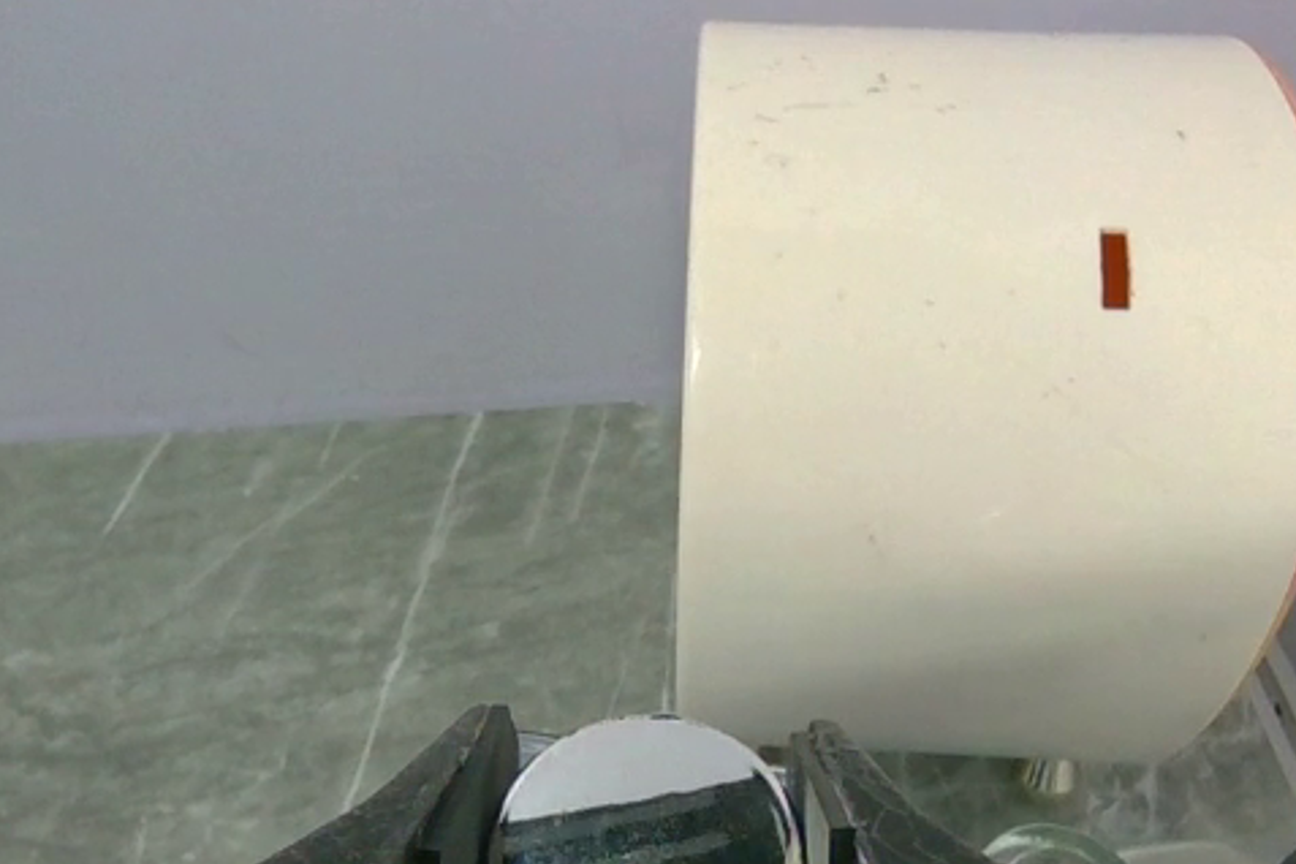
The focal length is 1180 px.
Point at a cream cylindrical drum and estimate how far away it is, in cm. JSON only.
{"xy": [1025, 305], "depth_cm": 29.5}
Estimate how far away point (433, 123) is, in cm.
47.2
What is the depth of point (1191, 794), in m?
0.482
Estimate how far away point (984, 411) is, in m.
0.297
